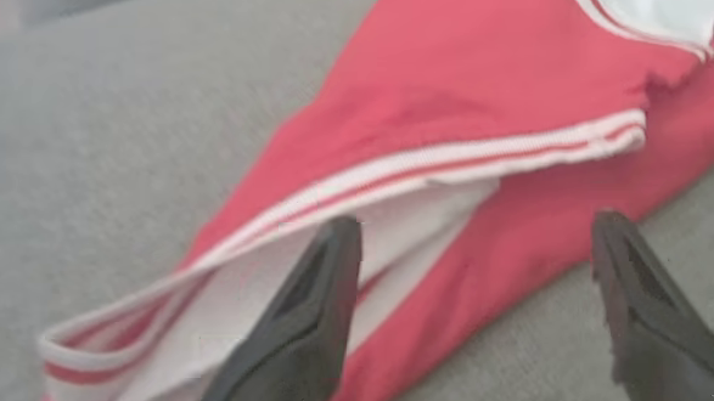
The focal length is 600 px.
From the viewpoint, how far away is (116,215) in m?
0.209

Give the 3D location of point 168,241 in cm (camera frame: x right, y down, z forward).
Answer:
(-5.7, 1.2, 19.8)

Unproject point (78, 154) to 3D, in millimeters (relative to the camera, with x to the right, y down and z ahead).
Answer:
(-99, -17, 235)

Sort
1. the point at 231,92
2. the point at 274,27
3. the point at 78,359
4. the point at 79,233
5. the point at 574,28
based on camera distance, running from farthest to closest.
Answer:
the point at 274,27
the point at 231,92
the point at 574,28
the point at 79,233
the point at 78,359

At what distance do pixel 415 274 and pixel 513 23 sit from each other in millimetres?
116

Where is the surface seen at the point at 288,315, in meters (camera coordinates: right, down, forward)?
(-0.009, 0.015, 0.084)

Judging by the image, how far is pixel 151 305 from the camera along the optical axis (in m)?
0.138

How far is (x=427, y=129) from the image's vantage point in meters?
0.173

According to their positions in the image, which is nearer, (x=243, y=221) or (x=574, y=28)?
(x=243, y=221)

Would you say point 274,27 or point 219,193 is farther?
point 274,27

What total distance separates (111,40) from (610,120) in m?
0.240

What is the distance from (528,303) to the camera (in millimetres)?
164

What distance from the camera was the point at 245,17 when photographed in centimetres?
30.5

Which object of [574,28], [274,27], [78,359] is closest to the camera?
[78,359]

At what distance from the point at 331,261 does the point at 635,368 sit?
4.7cm

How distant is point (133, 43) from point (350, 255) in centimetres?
24.0

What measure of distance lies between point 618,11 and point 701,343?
0.214m

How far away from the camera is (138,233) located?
7.95 inches

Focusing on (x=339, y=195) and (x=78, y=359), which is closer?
(x=78, y=359)

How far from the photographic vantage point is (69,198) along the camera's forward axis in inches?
8.60

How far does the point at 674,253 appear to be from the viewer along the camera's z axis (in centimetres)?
16.9

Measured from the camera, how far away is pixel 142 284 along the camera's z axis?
186 mm
